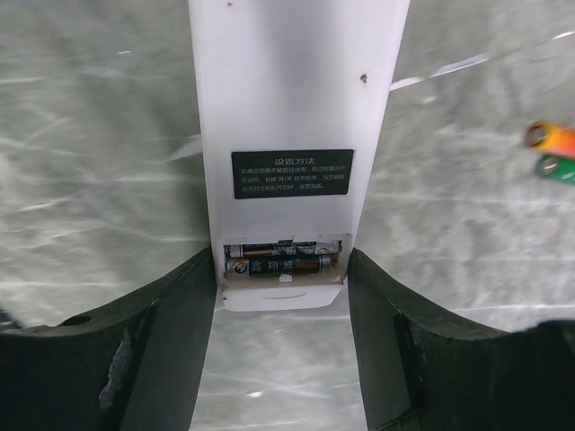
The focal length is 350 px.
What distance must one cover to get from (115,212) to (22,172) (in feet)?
0.102

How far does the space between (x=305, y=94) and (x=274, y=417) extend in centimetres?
23.9

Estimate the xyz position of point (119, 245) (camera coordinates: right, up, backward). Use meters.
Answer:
(-0.070, -0.013, -0.142)

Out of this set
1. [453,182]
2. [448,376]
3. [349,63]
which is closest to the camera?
[448,376]

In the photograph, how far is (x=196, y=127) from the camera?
0.116m

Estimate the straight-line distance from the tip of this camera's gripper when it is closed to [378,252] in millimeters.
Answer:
47

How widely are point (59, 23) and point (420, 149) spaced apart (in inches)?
4.73

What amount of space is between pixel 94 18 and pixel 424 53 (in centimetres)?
9.7

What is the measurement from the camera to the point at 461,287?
0.189 m

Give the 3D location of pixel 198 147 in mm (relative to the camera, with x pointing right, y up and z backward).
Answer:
(-33, 23, -120)

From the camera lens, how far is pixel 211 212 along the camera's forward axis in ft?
0.385

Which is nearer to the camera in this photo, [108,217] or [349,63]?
[349,63]

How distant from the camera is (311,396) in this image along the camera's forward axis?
0.790 ft

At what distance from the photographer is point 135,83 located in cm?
10.5

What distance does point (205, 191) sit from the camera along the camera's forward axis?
132 millimetres

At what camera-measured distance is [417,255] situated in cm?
16.8

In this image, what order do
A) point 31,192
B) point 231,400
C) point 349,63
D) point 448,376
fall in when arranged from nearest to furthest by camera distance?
point 448,376 < point 349,63 < point 31,192 < point 231,400

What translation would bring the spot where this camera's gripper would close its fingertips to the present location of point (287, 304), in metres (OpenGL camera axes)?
(0.003, -0.020, -0.002)

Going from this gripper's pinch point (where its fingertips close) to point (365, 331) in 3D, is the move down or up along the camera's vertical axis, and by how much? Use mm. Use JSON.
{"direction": "down", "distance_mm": 17}

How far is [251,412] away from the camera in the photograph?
24.4cm

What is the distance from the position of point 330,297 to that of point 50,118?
4.69 inches

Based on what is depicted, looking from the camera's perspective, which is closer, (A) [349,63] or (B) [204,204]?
(A) [349,63]

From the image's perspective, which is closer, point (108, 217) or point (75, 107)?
point (75, 107)

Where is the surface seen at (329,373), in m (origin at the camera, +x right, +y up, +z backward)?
(0.023, -0.103, -0.226)

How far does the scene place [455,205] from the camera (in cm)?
15.2

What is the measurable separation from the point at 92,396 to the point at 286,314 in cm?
12.7

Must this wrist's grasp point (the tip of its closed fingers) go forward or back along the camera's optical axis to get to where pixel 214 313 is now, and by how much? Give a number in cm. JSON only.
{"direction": "forward", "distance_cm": 2.5}
